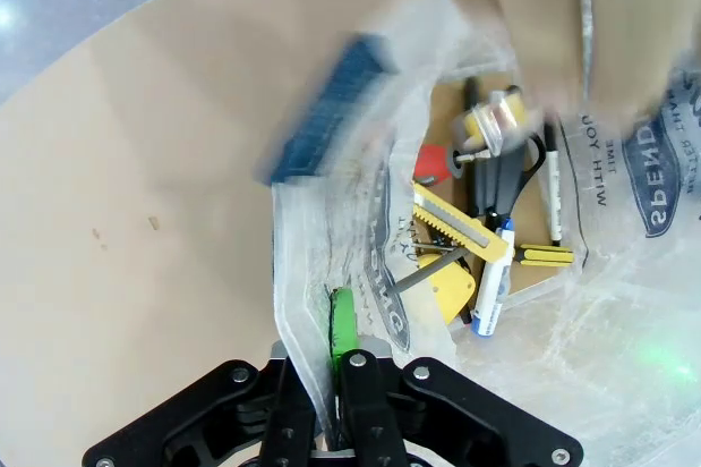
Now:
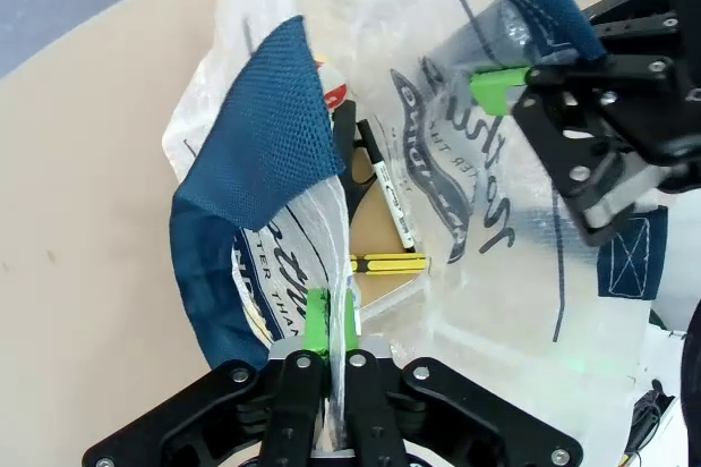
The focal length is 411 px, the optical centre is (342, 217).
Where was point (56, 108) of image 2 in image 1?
[165, 58]
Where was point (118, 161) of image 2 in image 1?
[239, 116]
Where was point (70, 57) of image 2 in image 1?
[181, 5]
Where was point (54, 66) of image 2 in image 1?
[163, 14]
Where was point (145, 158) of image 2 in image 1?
[270, 114]
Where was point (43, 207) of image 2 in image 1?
[148, 163]
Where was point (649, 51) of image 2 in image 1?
moved
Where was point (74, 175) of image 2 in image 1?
[186, 129]
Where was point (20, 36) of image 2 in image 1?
[86, 3]
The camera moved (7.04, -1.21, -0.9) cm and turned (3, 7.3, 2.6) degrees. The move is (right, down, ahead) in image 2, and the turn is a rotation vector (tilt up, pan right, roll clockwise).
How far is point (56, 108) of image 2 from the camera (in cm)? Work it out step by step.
Match in image 1: (165, 58)
Lens distortion: too large to triangulate
Estimated depth ≈ 31.6 cm
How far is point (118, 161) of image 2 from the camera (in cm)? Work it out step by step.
Match in image 1: (239, 116)
Lens distortion: too large to triangulate
Estimated depth ≈ 33.3 cm
